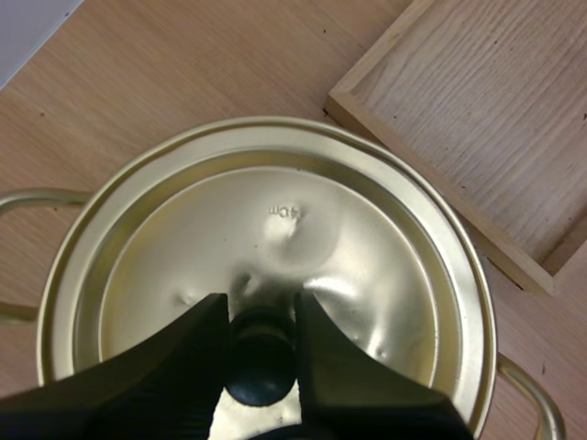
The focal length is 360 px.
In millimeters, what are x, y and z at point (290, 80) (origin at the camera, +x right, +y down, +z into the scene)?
(-4, -79, 210)

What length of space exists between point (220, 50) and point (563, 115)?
0.202 m

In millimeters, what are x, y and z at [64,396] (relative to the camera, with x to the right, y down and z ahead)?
(-41, 32, 62)

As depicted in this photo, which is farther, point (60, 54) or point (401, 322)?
point (60, 54)

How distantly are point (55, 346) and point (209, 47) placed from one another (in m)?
0.172

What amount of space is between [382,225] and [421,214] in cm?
1.5

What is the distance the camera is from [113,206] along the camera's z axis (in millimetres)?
135

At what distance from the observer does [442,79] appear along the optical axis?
0.664ft

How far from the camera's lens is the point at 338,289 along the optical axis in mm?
141

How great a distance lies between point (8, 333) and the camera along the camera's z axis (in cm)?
20.4

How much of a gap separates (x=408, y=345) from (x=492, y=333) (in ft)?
0.101

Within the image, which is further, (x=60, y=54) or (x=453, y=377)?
(x=60, y=54)

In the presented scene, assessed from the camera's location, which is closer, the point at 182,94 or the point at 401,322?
the point at 401,322

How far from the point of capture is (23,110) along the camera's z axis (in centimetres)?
20.7

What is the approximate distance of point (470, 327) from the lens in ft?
0.440

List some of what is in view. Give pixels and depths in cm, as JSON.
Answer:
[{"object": "lid", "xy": [366, 256], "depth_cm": 14.1}]

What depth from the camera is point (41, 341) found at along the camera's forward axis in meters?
0.132

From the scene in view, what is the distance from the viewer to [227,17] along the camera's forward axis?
0.689 ft
